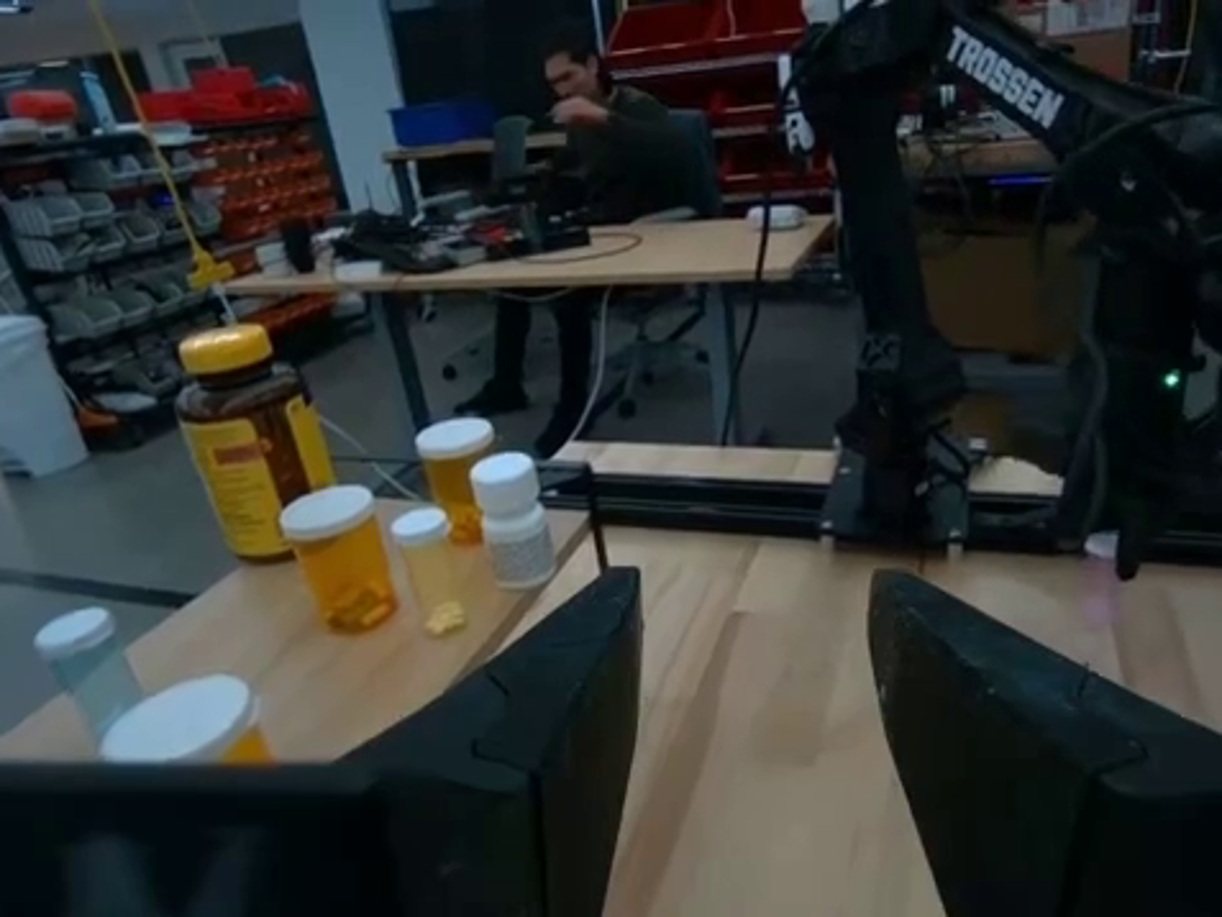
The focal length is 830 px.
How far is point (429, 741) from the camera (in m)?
0.06
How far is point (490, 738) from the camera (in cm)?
6.2
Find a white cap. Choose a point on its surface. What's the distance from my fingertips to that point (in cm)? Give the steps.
Where the fingertips would meet: pixel (771, 614), depth ≈ 11.0 cm
White cap: pixel (190, 721), depth ≈ 27.5 cm
Forward = object depth - fingertip depth = 27.5 - 11.0 = 16.5 cm
Right of the fingertips ≈ -17.9 cm
Down from the fingertips ≈ 6.5 cm
Straight-line distance = √(forward² + right² + down²) = √(16.5² + (-17.9)² + 6.5²) = 25.2 cm
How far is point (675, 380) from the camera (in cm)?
360.9
